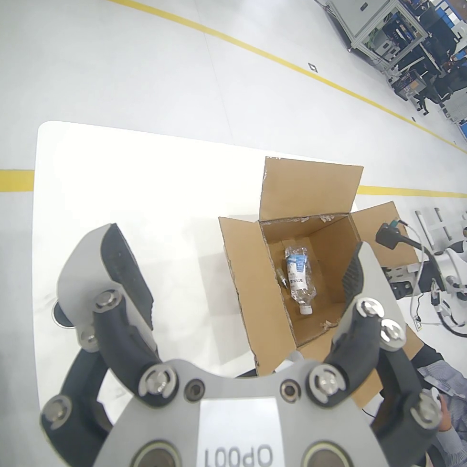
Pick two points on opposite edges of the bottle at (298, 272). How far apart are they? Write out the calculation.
Real size ~ 17.4 cm
Edges: (293, 247), (308, 314)
Size in the image = sqrt((308 - 293)**2 + (314 - 247)**2) = 69 px
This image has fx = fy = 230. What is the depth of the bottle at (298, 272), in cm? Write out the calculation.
Distance from the camera = focal length * real size / size in the image = 230 * 17.4 / 69 = 58.0 cm
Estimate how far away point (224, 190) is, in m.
0.63
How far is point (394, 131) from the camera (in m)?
3.58
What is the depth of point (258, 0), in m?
2.67
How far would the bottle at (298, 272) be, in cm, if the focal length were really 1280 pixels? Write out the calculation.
Distance from the camera = focal length * real size / size in the image = 1280 * 17.4 / 69 = 322.8 cm
